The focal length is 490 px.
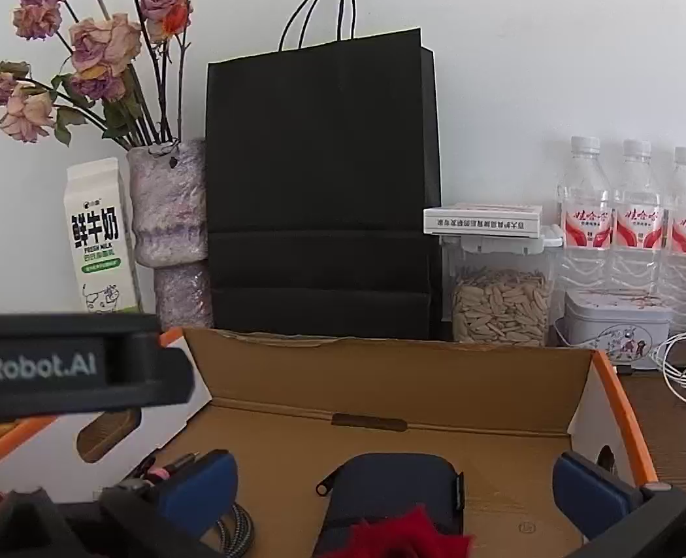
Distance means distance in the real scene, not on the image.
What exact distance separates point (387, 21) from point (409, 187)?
24.1 centimetres

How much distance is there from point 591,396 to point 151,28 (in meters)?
0.524

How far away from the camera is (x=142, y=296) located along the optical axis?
621 mm

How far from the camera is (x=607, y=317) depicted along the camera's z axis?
0.405 m

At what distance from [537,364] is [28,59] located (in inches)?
38.56

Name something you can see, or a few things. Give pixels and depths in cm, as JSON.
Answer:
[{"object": "open cardboard box", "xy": [396, 384], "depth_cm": 34.0}]

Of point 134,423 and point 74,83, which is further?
point 74,83

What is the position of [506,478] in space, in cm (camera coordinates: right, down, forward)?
(10.1, 12.4, 27.5)

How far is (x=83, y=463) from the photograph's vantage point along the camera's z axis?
0.264 m

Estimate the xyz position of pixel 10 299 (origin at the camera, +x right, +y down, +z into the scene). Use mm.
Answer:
(-716, 19, 866)

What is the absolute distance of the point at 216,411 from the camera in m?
0.385

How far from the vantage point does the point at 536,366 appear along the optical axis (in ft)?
0.991

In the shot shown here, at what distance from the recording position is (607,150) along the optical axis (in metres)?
0.474

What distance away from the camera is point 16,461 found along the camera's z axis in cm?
21.8

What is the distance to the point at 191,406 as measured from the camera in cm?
37.3

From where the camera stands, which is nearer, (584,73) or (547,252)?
(547,252)

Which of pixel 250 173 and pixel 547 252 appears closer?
pixel 547 252

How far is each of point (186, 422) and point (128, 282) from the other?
257 millimetres
